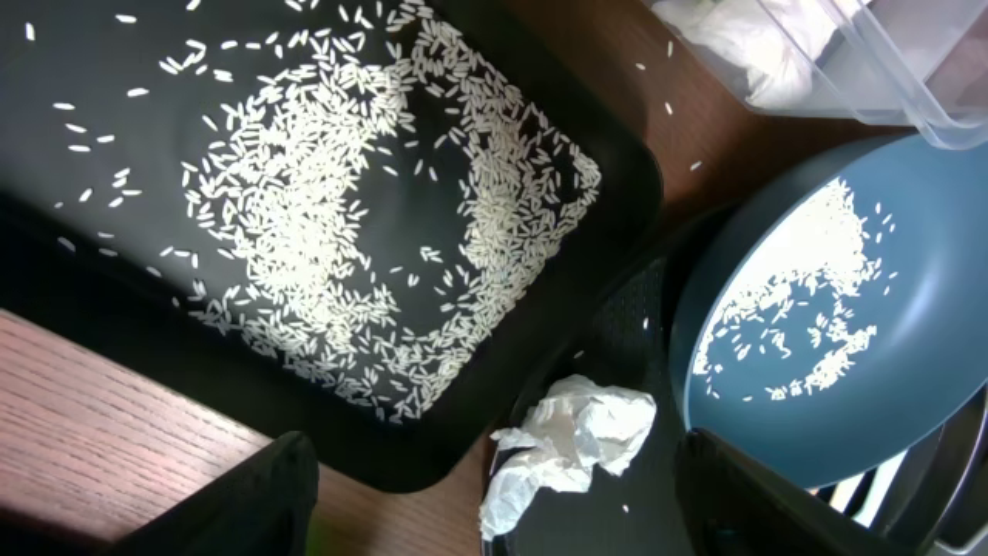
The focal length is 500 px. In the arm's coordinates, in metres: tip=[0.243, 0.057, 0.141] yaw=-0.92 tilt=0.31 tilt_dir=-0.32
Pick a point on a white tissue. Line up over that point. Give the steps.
White tissue: at (584, 430)
Spot straight below the gripper: (412, 265)
Offset right in the image ≈ 0.077 m
Offset up in the image ≈ -0.079 m
Image right, in the arm's axes = (cos(yaw), sin(yaw)) = (cos(-0.92), sin(-0.92)) = (0.606, -0.796)
Image up, in the arm's axes = (-sin(yaw), cos(yaw)) = (0.796, 0.606)
Move = offset right × image right + offset up × image up = 0.077 × (0.606, -0.796) + (-0.079) × (0.796, 0.606) = (-0.016, -0.109) m
Goal = tip + move = (0.243, 0.057) + (-0.016, -0.109) = (0.227, -0.052) m
Distance to move = √((-0.016)² + (-0.109)²) = 0.110 m
Lined up before moving (within 0.02 m)? 0.110 ≥ 0.02, so no
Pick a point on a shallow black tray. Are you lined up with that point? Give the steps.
Shallow black tray: at (87, 295)
Spot straight below the gripper: (412, 265)
Offset right in the image ≈ -0.129 m
Offset up in the image ≈ -0.003 m
Image right, in the arm's axes = (cos(yaw), sin(yaw)) = (cos(-0.92), sin(-0.92)) = (0.606, -0.796)
Image up, in the arm's axes = (-sin(yaw), cos(yaw)) = (0.796, 0.606)
Move = offset right × image right + offset up × image up = -0.129 × (0.606, -0.796) + (-0.003) × (0.796, 0.606) = (-0.081, 0.101) m
Goal = tip + move = (0.243, 0.057) + (-0.081, 0.101) = (0.162, 0.158) m
Distance to move = √((-0.081)² + 0.101²) = 0.129 m
Lined up (within 0.02 m)? 0.129 ≥ 0.02, so no
